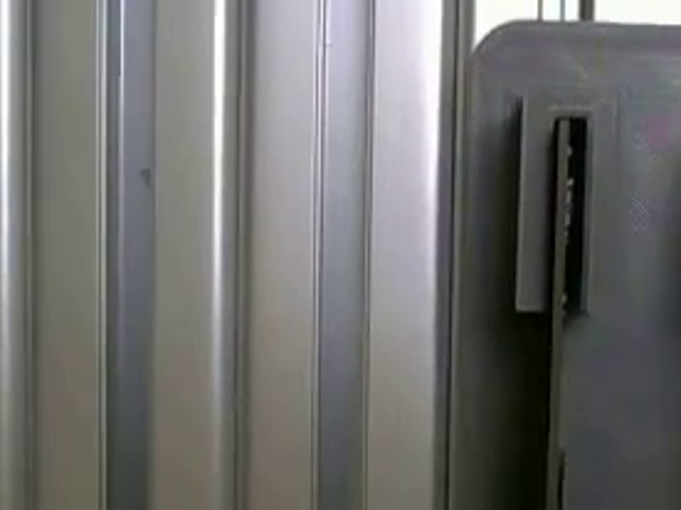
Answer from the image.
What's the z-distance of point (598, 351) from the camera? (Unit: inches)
approximately 6.6 inches
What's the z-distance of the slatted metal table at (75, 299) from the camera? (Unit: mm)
approximately 192 millimeters
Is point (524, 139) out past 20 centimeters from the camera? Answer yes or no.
no
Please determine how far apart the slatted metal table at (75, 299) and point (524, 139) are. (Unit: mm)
approximately 92 millimeters
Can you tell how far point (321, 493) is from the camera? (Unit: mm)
approximately 186 millimeters
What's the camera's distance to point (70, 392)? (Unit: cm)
approximately 19.2 centimeters
